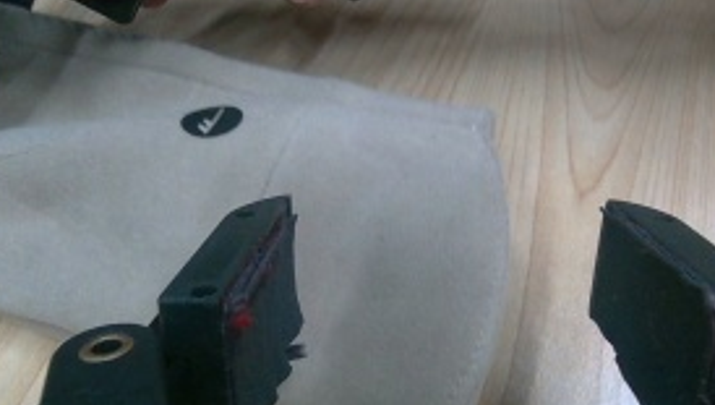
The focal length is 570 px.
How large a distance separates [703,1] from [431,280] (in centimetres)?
16.1

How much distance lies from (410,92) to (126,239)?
0.322 ft

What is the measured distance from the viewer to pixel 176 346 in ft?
0.23

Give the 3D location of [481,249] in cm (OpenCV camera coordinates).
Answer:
(2.9, 1.1, 12.9)

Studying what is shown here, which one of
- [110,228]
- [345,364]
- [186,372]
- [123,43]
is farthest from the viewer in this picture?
[123,43]

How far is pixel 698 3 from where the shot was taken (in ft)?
0.65

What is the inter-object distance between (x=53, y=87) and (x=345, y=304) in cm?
12.1

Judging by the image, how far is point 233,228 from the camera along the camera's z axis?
0.09 meters

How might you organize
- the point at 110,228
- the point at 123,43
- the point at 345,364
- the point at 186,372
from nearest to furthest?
1. the point at 186,372
2. the point at 345,364
3. the point at 110,228
4. the point at 123,43

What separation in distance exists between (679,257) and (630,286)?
1.1 centimetres

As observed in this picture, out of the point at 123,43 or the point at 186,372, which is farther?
the point at 123,43

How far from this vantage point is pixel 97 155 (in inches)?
5.95

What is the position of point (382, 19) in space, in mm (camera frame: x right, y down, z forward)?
(10, -68, 214)

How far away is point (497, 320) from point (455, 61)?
0.333ft

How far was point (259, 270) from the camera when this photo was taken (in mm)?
79

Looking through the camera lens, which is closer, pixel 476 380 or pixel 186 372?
pixel 186 372

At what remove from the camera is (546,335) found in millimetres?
132

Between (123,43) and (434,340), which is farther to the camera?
(123,43)

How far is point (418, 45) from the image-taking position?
0.20 meters

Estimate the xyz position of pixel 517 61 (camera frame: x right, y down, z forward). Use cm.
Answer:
(5.5, -4.8, 19.1)

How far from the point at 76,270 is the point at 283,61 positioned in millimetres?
102

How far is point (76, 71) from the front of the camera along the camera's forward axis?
182mm

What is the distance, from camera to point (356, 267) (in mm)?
127
